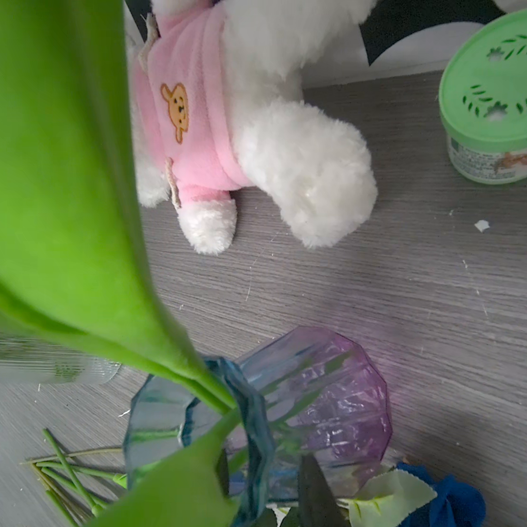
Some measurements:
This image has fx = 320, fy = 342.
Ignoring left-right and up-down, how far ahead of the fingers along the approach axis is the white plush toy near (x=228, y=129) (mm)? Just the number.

185

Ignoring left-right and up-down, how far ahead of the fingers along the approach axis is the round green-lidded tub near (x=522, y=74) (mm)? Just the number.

124

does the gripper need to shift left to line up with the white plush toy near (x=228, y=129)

yes

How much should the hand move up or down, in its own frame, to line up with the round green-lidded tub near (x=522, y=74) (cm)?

up by 10.6

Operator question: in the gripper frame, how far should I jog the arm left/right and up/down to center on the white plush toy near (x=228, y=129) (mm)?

left by 38 and up by 81

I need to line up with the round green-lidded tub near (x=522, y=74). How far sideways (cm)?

right by 11.9

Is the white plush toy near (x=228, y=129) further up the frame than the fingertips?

yes

